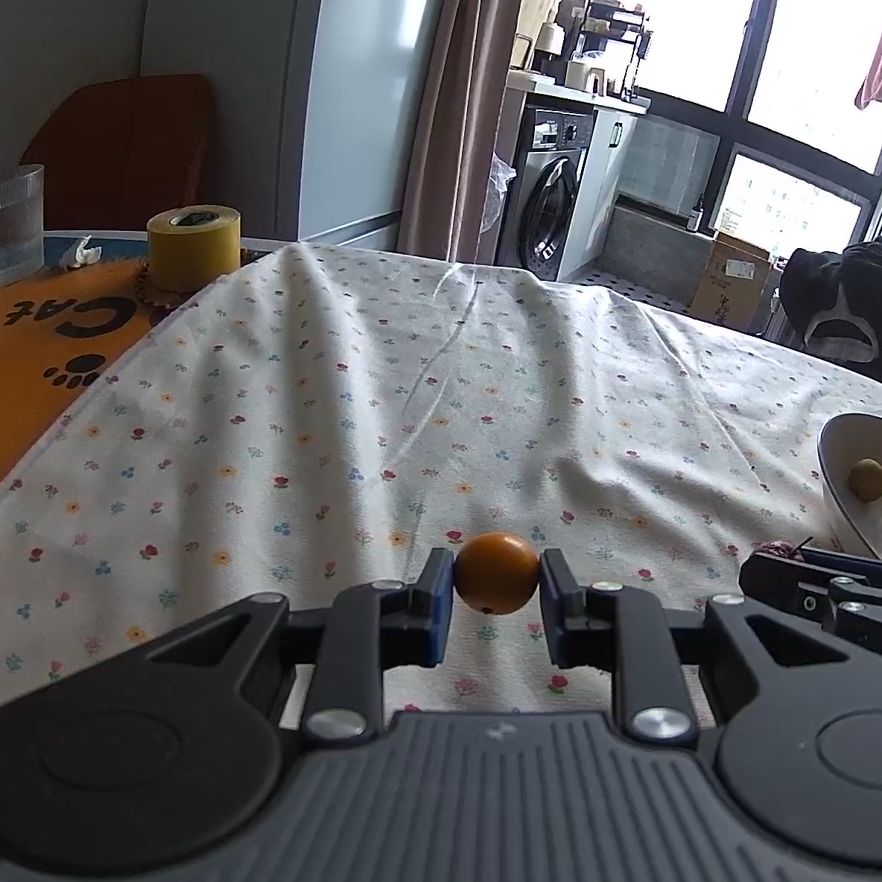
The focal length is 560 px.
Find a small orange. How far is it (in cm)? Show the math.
Location: (495, 563)
Edges: (496, 532), (496, 614)
Span in the image = 614 - 532 = 82 px
Actual span ≈ 2.2 cm
Depth = focal length · actual span / span in the image = 560 · 2.2 / 82 = 15.0 cm
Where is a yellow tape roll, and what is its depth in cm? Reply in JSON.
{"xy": [197, 240], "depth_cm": 35.3}
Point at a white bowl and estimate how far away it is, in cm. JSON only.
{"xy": [854, 432], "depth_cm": 32.2}
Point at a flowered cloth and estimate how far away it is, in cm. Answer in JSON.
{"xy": [341, 412], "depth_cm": 26.9}
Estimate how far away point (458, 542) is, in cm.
23.3
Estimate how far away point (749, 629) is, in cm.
8.0
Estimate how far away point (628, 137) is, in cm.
230.6
